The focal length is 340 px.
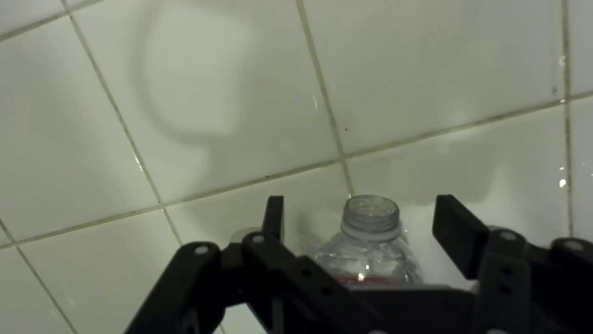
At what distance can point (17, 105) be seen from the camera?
193 mm

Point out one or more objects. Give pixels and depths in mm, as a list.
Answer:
- bottle (370, 253): 164 mm

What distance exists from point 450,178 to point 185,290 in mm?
144

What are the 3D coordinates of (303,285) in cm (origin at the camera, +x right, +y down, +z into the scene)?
(0.1, 3.0, 8.9)

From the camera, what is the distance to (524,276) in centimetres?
9.1

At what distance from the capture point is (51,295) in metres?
0.24

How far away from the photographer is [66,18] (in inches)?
6.80

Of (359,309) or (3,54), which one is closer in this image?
(359,309)

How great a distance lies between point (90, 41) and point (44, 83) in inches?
1.53

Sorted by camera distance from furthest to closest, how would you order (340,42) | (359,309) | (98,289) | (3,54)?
1. (98,289)
2. (3,54)
3. (340,42)
4. (359,309)

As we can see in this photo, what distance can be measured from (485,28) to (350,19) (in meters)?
0.06

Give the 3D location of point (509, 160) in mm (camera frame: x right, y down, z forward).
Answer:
(108, -4, 174)

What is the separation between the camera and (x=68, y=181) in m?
0.21

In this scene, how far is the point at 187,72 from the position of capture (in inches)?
6.90

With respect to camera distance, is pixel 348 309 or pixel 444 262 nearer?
pixel 348 309

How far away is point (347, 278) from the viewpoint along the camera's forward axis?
16.5 centimetres

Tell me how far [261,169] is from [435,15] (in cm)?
11.4

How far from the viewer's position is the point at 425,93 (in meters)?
0.17
